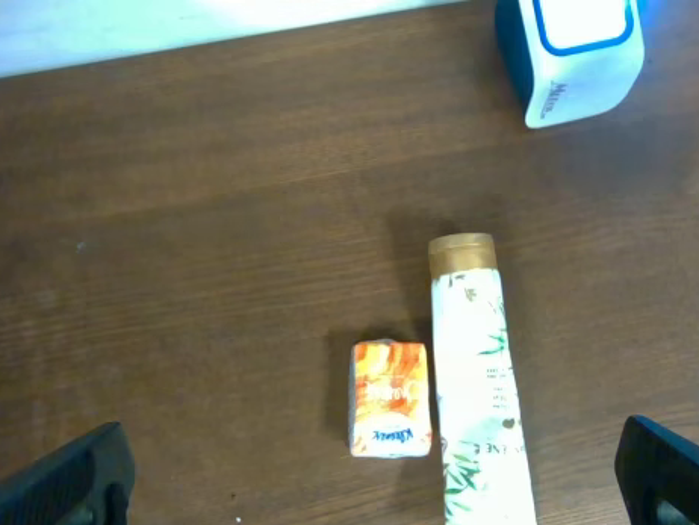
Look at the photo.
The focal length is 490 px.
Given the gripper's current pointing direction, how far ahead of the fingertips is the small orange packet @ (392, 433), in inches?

7.1 inches

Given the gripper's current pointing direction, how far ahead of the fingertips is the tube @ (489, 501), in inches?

5.7 inches

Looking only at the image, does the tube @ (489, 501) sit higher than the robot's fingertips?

no

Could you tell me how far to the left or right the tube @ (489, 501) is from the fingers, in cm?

7.1 centimeters to the right

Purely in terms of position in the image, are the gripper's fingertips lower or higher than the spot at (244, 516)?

higher

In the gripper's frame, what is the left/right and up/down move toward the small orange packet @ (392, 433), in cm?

1.0 centimeters to the right; 17.2 centimeters down

